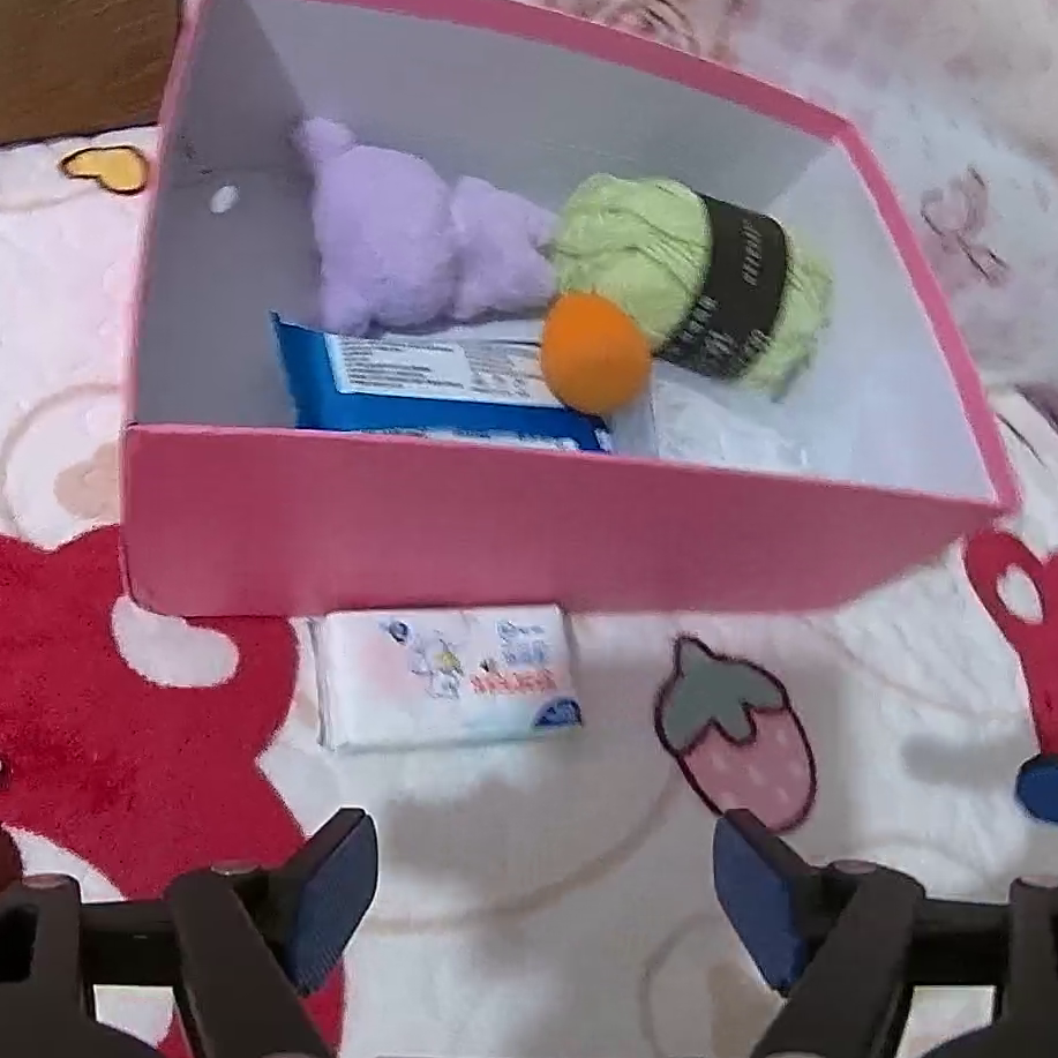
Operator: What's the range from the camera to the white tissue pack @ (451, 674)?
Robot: 26.4 cm
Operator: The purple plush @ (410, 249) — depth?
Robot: 29.0 cm
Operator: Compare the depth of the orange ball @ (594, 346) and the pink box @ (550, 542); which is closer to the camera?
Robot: The pink box
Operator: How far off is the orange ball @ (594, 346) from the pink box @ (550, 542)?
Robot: 9.8 cm
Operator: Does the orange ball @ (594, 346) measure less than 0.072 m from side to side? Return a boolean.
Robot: True
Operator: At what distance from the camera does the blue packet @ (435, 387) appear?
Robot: 28.6 cm
